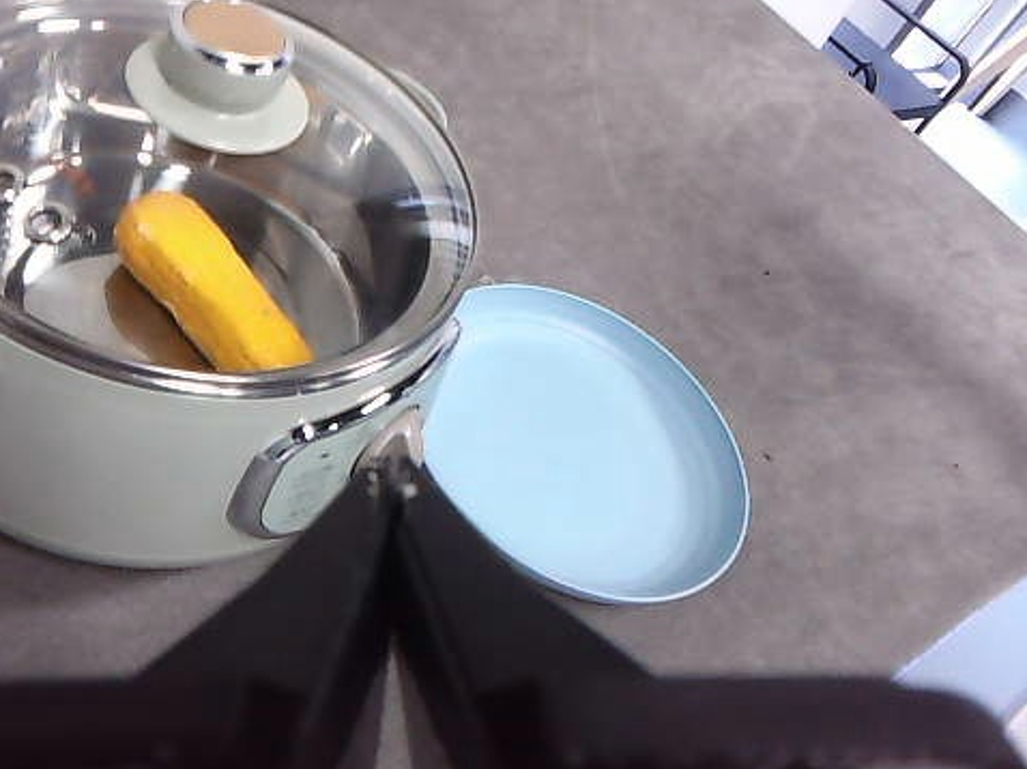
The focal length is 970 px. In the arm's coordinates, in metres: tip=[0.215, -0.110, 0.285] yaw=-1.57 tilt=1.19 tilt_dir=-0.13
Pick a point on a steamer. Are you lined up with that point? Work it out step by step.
Steamer: pixel (119, 445)
Spot straight below the gripper: below the image
Error right in the image ≈ -0.040 m
Error up in the image ≈ 0.124 m
Image right, in the arm's axes = (cos(yaw), sin(yaw)) = (cos(-1.57), sin(-1.57)) = (0.001, -1.000)
Image up, in the arm's axes = (-sin(yaw), cos(yaw)) = (1.000, 0.001)
Move = error right · image right + error up · image up = -0.040 · (0.001, -1.000) + 0.124 · (1.000, 0.001) = (0.124, 0.040) m
Target = tip + move = (0.215, -0.110) + (0.124, 0.040) = (0.339, -0.070) m
Length of the move = √(0.124² + 0.040²) = 0.130 m
Lined up (within 0.02 m)? 0.130 ≥ 0.02, so no
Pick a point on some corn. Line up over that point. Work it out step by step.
Corn: pixel (207, 286)
Spot straight below the gripper: below the image
Error right in the image ≈ -0.021 m
Error up in the image ≈ 0.217 m
Image right, in the arm's axes = (cos(yaw), sin(yaw)) = (cos(-1.57), sin(-1.57)) = (0.001, -1.000)
Image up, in the arm's axes = (-sin(yaw), cos(yaw)) = (1.000, 0.001)
Move = error right · image right + error up · image up = -0.021 · (0.001, -1.000) + 0.217 · (1.000, 0.001) = (0.217, 0.021) m
Target = tip + move = (0.215, -0.110) + (0.217, 0.021) = (0.432, -0.089) m
Length of the move = √(0.217² + 0.021²) = 0.218 m
Lined up before moving (within 0.02 m)? 0.218 ≥ 0.02, so no
